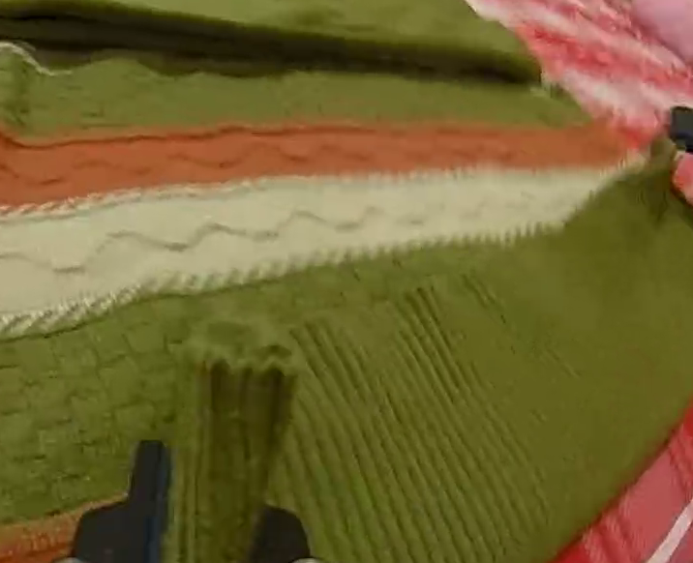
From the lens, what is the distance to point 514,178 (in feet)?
0.848

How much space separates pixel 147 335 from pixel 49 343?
0.075 feet

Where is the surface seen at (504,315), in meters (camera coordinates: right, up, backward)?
(0.051, -0.010, -0.186)

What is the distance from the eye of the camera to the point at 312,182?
7.74 inches

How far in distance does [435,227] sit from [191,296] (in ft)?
0.316

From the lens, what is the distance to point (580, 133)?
335 millimetres

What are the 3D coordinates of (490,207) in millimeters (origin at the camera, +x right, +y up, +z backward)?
(59, 29, -232)

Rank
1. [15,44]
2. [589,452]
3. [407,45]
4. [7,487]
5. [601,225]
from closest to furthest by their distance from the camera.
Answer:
[7,487], [589,452], [15,44], [601,225], [407,45]

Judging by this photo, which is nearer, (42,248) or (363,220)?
(42,248)

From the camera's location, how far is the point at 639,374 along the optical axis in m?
0.193

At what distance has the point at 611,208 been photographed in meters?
0.265

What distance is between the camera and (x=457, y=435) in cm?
14.6

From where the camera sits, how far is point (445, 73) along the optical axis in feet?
1.050

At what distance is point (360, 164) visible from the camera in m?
0.217

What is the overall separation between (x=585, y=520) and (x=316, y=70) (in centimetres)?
21.3

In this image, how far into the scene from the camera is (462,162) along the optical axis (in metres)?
0.249

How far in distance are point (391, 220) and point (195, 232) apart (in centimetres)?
7.0

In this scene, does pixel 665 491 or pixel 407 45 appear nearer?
pixel 665 491

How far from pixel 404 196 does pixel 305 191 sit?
40 millimetres

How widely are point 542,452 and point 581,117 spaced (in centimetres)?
27.0

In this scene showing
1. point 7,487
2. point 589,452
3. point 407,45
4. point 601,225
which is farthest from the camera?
point 407,45

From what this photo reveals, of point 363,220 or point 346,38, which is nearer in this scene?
point 363,220

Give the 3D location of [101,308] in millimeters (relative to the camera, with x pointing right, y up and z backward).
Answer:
(-57, -6, -130)
